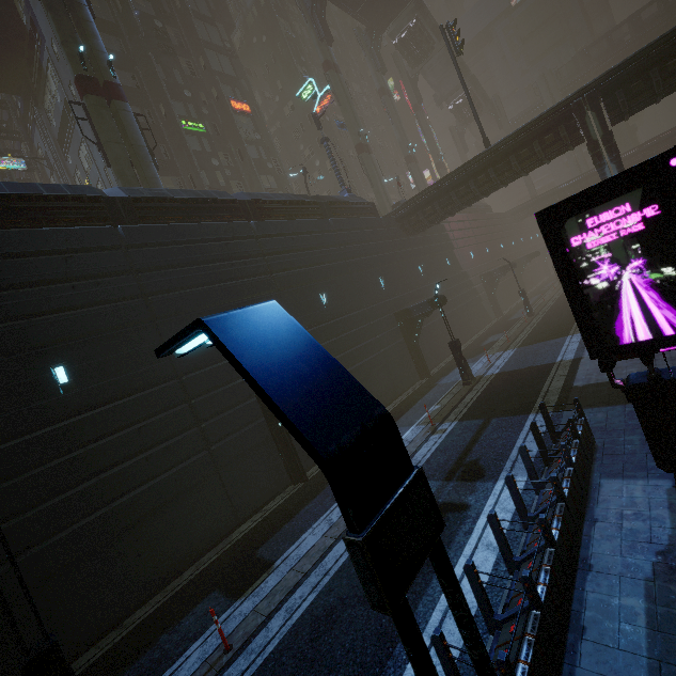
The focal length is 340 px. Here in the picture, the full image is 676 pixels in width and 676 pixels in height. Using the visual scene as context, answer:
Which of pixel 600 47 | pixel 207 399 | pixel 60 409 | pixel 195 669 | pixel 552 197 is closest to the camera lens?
pixel 195 669

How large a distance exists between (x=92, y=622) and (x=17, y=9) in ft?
129

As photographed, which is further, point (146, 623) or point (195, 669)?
point (146, 623)

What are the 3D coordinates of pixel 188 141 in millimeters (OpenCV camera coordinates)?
(-12038, -15842, 27460)

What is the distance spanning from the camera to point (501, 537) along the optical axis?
6.17m

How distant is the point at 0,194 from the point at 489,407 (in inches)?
736

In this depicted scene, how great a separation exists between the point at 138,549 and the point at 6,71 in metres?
37.9

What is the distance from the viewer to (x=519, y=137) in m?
20.4

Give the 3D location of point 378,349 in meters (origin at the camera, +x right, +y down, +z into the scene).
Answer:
(2.50, 0.71, 21.08)

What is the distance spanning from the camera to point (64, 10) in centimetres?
1758

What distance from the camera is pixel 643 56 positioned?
1680cm

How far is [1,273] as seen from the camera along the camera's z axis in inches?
387

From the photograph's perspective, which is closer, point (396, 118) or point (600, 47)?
point (396, 118)

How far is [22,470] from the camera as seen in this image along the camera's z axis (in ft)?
30.0

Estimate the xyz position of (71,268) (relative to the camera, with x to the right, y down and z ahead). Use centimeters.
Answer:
(-864, -225, 1104)

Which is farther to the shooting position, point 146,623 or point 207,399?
point 207,399

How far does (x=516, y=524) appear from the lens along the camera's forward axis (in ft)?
24.4

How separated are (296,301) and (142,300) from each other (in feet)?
23.9

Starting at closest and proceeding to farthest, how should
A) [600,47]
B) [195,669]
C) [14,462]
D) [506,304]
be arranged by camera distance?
1. [195,669]
2. [14,462]
3. [506,304]
4. [600,47]

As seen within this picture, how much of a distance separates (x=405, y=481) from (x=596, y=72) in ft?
248

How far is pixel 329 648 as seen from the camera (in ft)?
20.8

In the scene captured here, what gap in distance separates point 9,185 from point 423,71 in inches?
2208

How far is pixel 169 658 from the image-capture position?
303 inches
